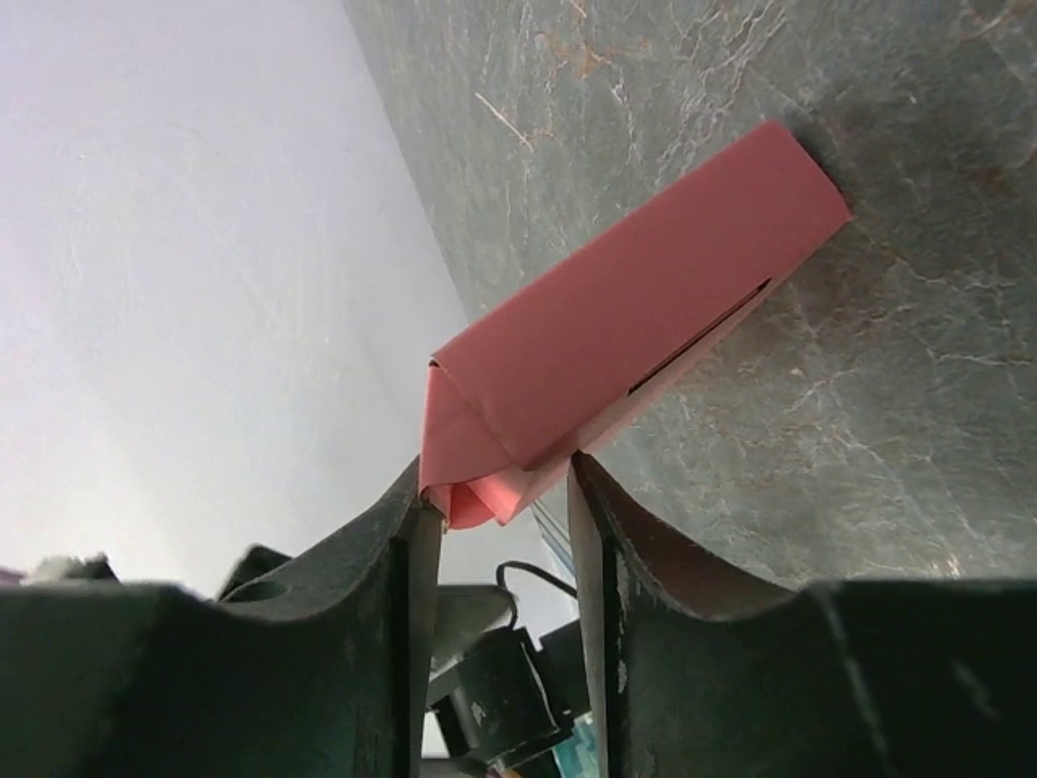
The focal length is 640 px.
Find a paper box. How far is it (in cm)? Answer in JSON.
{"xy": [559, 365], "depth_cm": 11.7}
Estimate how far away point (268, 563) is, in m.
0.279
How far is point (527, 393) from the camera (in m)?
0.118
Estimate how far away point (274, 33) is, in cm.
65.5
